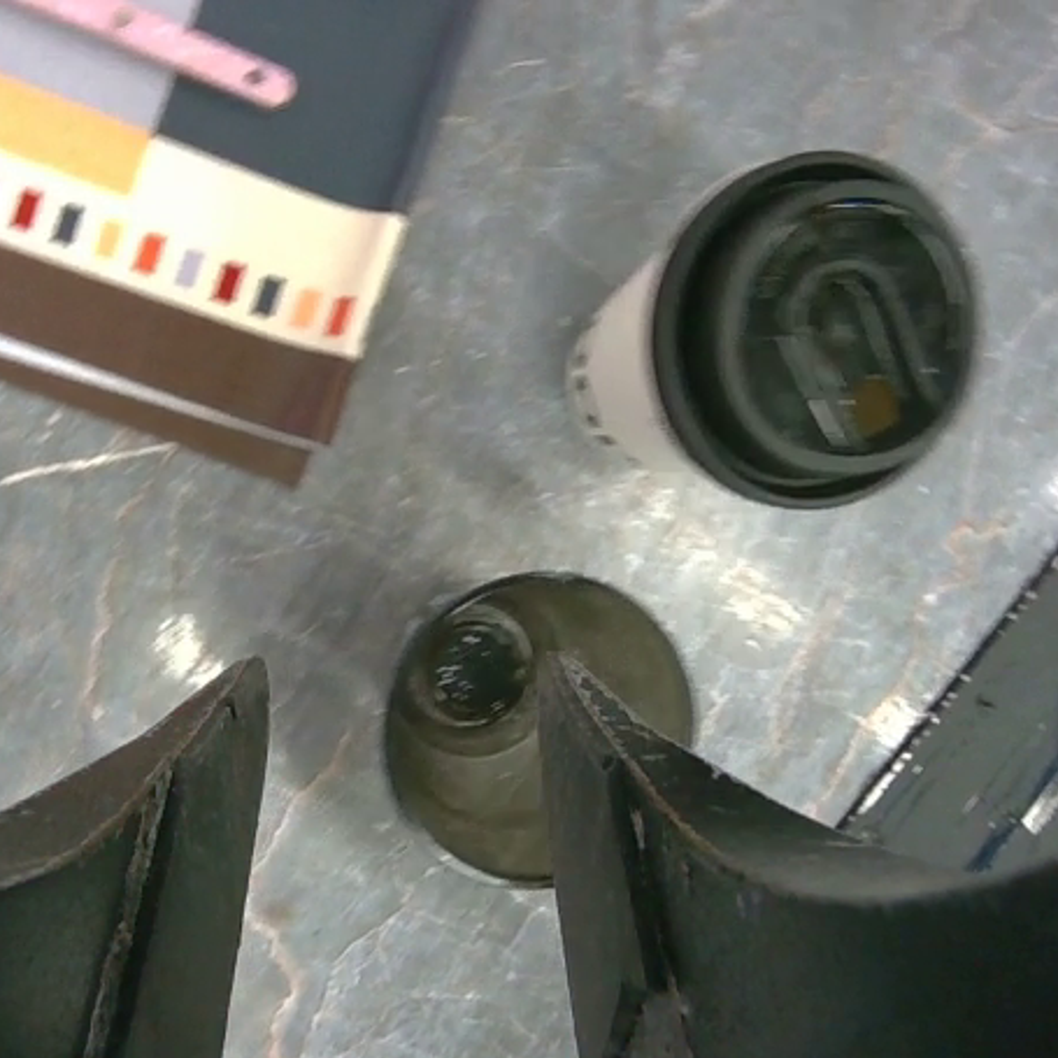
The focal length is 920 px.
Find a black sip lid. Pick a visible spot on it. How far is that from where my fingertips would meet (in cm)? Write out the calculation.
Where the fingertips would meet: at (400, 675), depth ≈ 14.9 cm
Black sip lid: at (812, 338), depth ≈ 22.0 cm
Ahead = object depth - fingertip depth = 22.0 - 14.9 = 7.1 cm
Right of the fingertips ≈ 9.9 cm
Down from the fingertips ≈ -7.3 cm
Distance = √(ahead² + right² + down²) = √(7.1² + 9.9² + (-7.3)²) = 14.2 cm
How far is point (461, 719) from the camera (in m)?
0.34
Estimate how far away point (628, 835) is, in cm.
8.7
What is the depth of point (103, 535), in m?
0.32
